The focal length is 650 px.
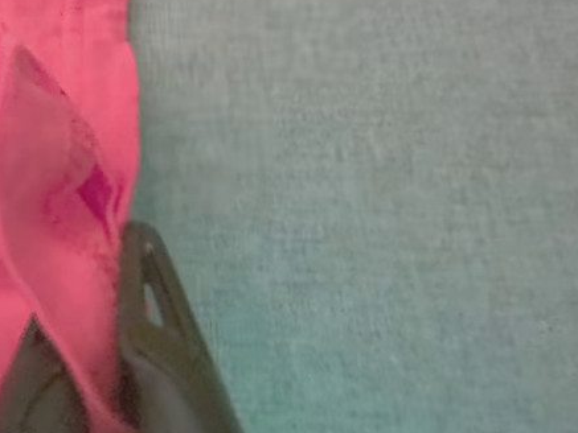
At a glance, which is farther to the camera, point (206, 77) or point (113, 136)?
point (206, 77)

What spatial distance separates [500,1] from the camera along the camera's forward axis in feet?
0.639

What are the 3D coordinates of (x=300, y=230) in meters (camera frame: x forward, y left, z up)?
(0.157, -0.002, -0.003)

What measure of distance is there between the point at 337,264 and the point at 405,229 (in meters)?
0.019

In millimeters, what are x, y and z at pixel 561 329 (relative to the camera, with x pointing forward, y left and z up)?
(167, -58, -25)

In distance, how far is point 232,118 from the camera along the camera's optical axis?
0.531ft

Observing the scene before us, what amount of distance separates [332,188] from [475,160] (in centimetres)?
3.7

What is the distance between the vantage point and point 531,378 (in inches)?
6.35

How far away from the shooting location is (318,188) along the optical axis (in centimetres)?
16.2

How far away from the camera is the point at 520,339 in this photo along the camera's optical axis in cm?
16.3

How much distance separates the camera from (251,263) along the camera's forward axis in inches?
5.98

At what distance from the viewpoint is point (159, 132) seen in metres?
0.155

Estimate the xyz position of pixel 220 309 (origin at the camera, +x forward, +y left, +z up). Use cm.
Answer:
(14.7, 1.5, -2.1)

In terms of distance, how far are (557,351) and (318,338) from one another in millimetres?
53

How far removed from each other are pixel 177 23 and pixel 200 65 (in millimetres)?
14

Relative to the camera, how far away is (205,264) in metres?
0.149

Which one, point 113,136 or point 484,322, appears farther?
point 484,322

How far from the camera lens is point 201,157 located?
0.513 ft

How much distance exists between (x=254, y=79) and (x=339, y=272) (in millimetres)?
52
